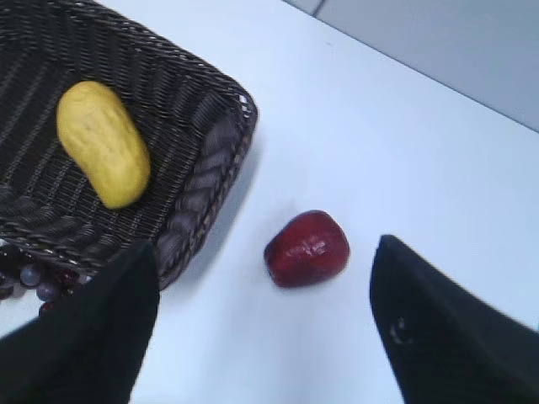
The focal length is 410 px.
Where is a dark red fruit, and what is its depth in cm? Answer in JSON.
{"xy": [307, 252], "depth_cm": 38.0}
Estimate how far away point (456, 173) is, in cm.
50.2
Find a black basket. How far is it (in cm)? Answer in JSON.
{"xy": [194, 115], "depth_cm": 40.7}
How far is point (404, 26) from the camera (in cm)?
44.3
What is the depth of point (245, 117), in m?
0.344
